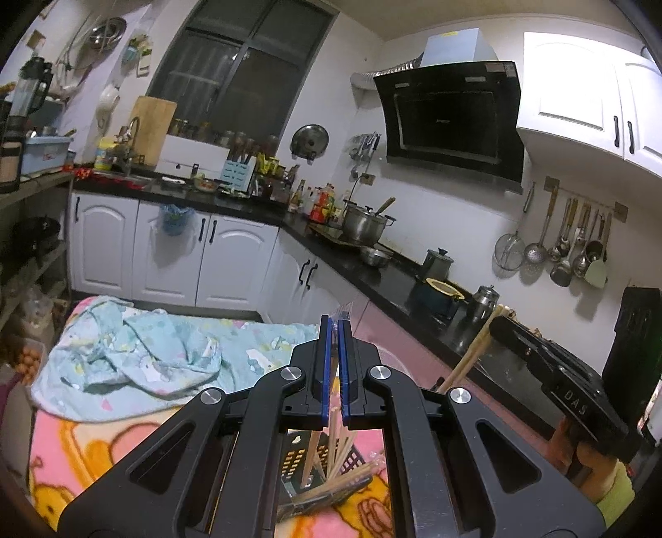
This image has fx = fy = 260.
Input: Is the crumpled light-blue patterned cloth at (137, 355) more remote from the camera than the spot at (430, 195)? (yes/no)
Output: no
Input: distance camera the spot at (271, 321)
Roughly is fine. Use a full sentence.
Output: The distance from the camera to the spot at (271, 321) is 142 centimetres.
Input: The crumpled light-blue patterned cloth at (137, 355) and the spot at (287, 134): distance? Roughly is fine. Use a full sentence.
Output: The Euclidean distance from the crumpled light-blue patterned cloth at (137, 355) to the spot at (287, 134) measures 181 centimetres.
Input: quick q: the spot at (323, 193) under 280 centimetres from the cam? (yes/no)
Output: yes
